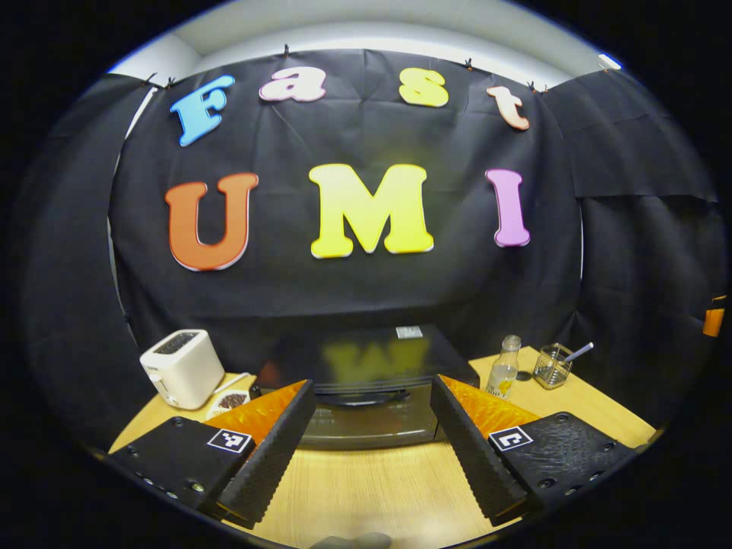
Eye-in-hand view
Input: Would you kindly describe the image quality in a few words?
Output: Fisheye view with dark corners, fairly clear
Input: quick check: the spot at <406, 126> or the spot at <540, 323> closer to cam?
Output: the spot at <406, 126>
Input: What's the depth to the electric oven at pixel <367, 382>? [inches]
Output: 10.9 inches
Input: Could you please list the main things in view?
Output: There are colourful letters on a black curtain, a white toaster, a black oven-like appliance, a small dish, a glass bottle, a small holder with a utensil and two gripper fingers on or above a wooden table.
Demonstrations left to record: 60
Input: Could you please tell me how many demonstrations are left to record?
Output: There are 60 demonstrations left to record.
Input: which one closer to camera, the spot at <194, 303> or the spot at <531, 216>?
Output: the spot at <194, 303>
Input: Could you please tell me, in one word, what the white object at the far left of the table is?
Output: Toaster
